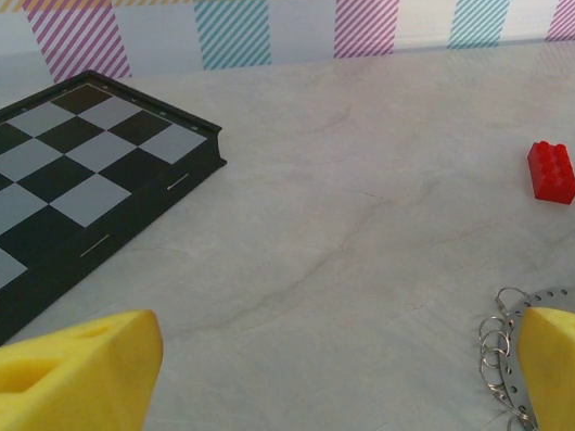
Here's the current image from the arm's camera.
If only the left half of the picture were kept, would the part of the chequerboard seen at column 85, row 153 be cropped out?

no

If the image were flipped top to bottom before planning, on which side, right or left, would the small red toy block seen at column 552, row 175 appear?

right

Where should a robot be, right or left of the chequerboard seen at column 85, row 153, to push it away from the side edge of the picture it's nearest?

left

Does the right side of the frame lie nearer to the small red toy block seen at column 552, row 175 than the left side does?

yes

